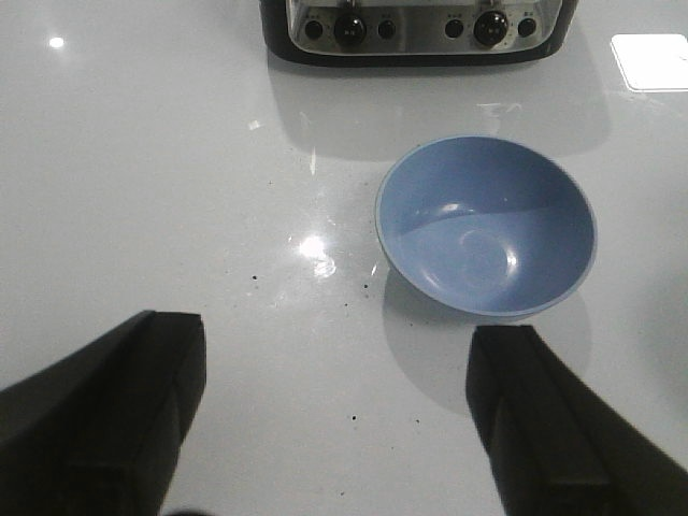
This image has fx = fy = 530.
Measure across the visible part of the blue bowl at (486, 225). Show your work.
Actual size ≈ 13.3 cm
Opposite edges: (386, 176), (585, 275)
Size in the image = √((585 − 386)² + (275 − 176)²) = 222 px
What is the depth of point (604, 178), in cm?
41.0
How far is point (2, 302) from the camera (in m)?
0.360
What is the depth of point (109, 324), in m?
0.350
